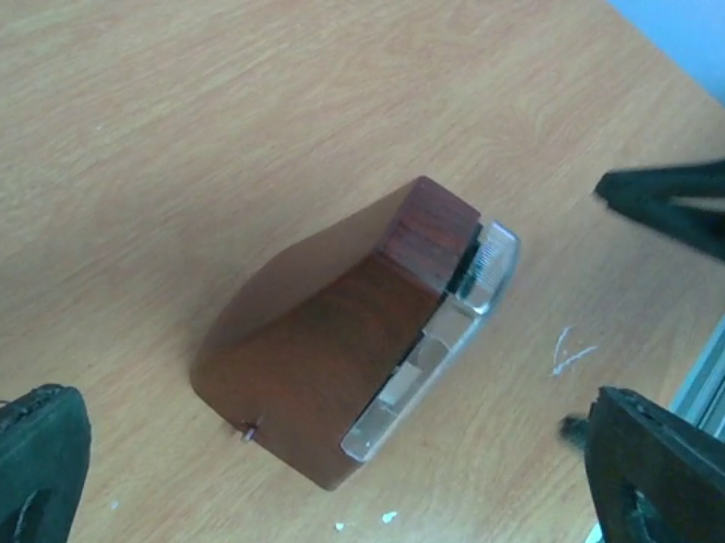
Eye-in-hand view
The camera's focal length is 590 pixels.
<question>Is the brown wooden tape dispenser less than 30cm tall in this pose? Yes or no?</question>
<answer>yes</answer>
